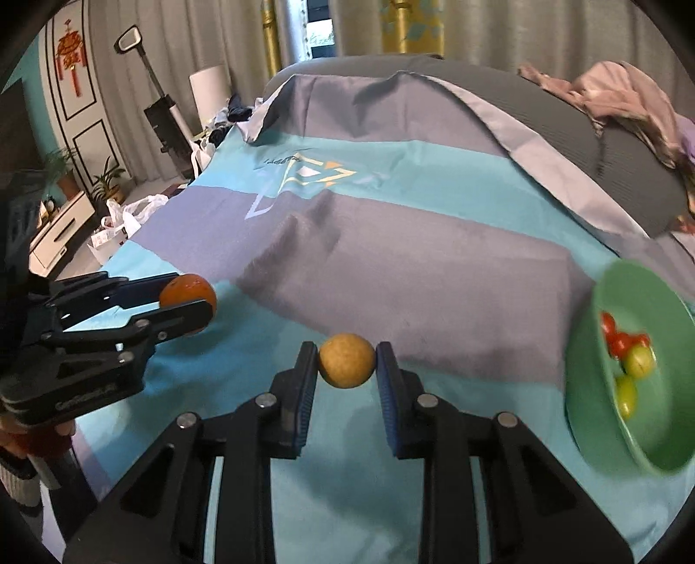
Q: In terms of distance from the camera, by what margin does the surface at [501, 169] exceed the surface at [261, 280]?
A: ~122mm
Q: Which one is closer up, the surface at [511, 238] or the surface at [250, 68]?
A: the surface at [511, 238]
Q: What distance separates the surface at [274, 132] from the camera?
A: ~522mm
Q: What's farther from the viewpoint: the surface at [172, 321] or the surface at [362, 335]?
A: the surface at [362, 335]
